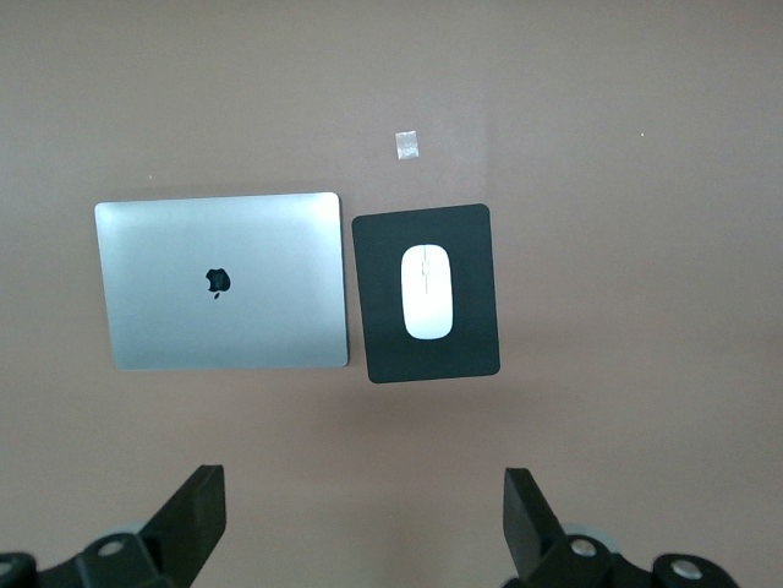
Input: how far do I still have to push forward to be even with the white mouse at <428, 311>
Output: about 415 millimeters
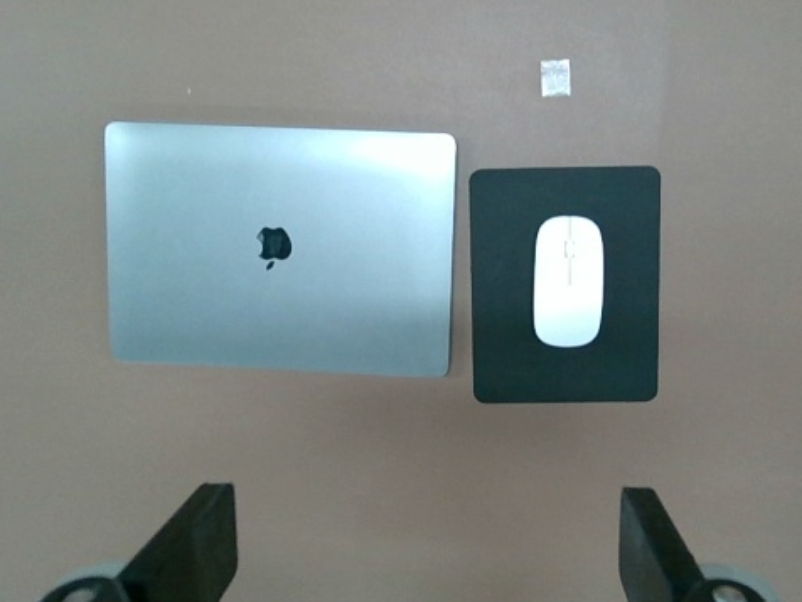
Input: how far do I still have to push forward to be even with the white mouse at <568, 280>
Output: about 407 millimeters
